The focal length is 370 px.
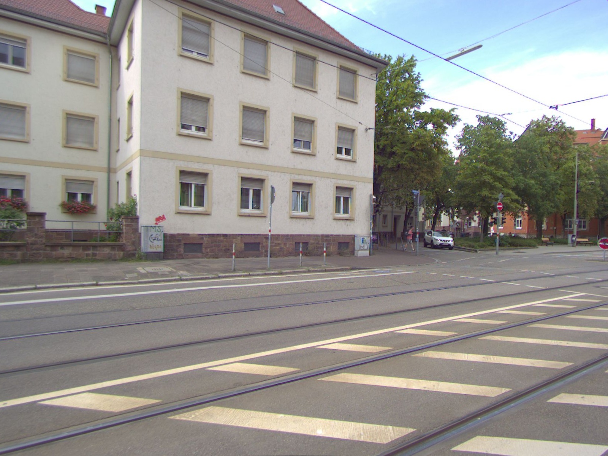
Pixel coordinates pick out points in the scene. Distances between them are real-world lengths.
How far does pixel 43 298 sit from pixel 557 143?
59385mm

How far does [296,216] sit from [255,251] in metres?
2.73

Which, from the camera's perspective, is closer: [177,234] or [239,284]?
[239,284]

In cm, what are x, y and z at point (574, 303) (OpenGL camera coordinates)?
(568, -152, -795)

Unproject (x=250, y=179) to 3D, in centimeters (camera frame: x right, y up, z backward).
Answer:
(-243, 213, -1689)

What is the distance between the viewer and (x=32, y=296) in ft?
23.0

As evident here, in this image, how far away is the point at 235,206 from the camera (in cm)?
1634

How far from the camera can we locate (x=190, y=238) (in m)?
15.2

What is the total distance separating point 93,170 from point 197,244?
294 inches

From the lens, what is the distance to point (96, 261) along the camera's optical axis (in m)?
12.4

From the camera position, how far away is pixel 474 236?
1505 inches

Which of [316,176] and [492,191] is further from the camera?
[492,191]

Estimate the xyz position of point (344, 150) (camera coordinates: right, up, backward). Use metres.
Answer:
(2.47, 4.60, -23.25)

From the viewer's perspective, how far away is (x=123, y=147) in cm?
1639

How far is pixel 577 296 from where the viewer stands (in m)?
8.54

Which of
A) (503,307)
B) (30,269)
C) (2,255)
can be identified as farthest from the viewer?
(2,255)

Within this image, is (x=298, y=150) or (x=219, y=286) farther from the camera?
(x=298, y=150)

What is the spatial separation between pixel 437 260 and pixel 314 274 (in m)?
9.35

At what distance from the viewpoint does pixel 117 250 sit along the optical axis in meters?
13.6

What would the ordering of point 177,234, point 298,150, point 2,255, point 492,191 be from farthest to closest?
point 492,191 → point 298,150 → point 177,234 → point 2,255

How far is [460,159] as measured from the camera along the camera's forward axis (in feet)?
124

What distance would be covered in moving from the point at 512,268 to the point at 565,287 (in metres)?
4.30

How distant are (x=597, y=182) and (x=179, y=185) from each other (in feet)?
186
